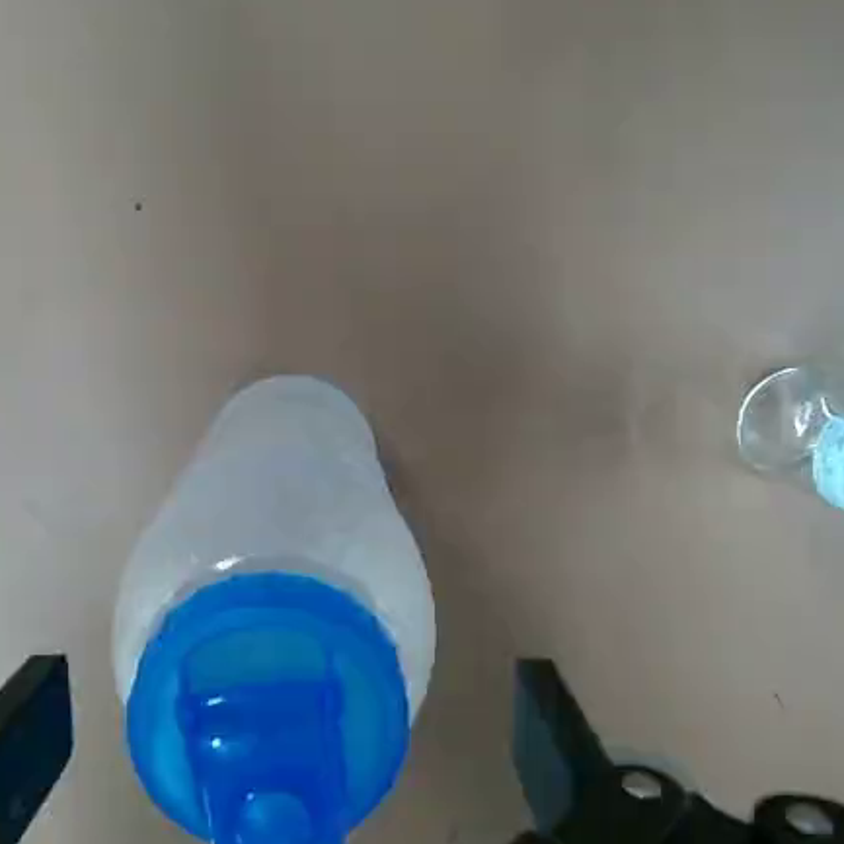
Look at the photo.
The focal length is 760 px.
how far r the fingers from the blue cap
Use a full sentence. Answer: The blue cap sits 3.1 cm from the gripper's fingertips.
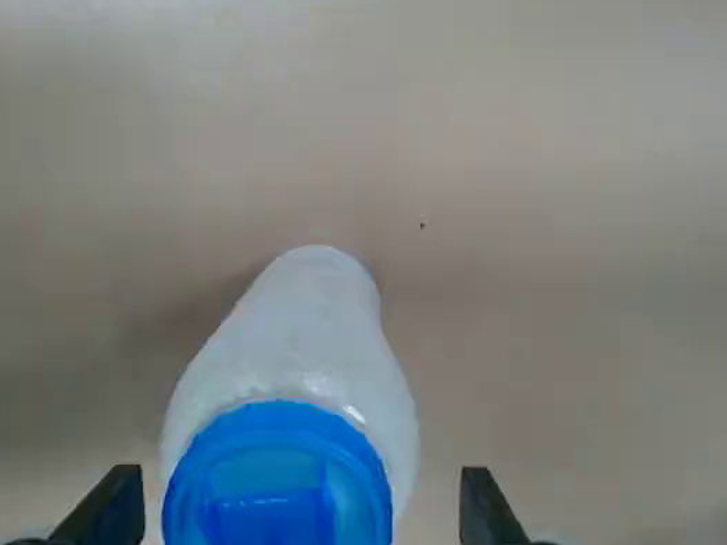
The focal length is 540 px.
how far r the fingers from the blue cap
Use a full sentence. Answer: The blue cap sits 3.2 cm from the gripper's fingertips.
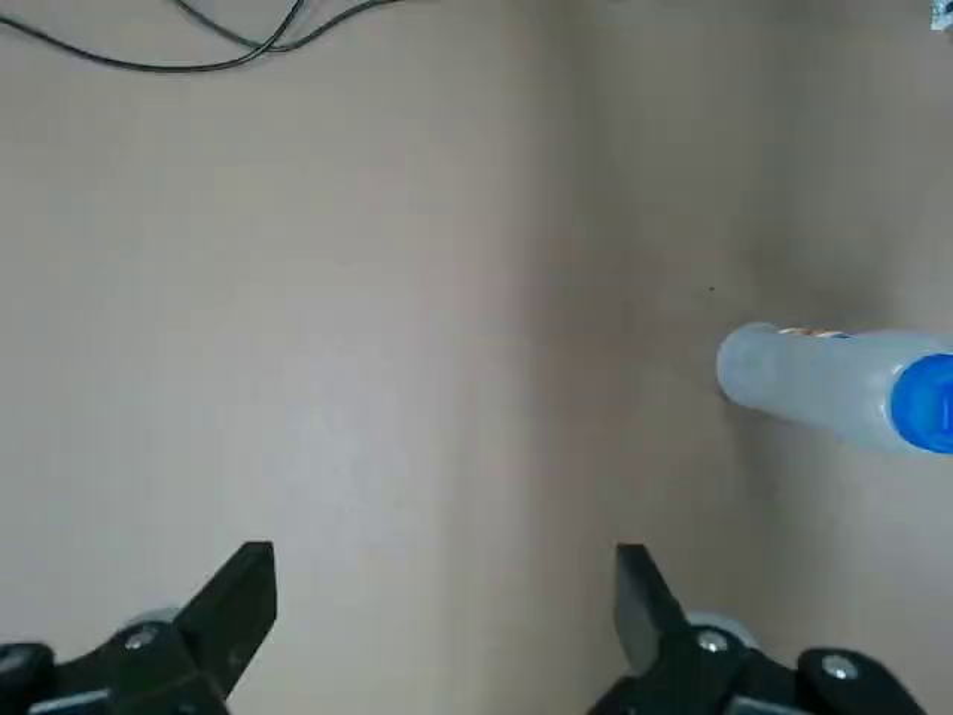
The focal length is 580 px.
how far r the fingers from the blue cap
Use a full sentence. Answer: The blue cap sits 34.1 cm from the gripper's fingertips.
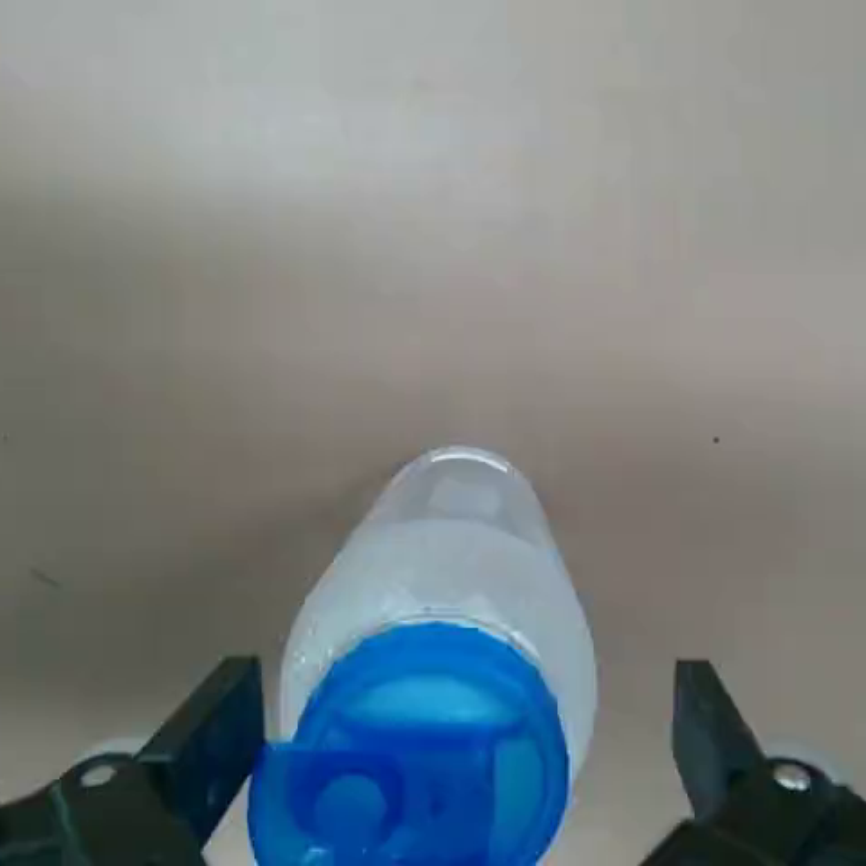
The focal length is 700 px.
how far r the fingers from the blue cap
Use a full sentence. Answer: The blue cap sits 3.5 cm from the gripper's fingertips.
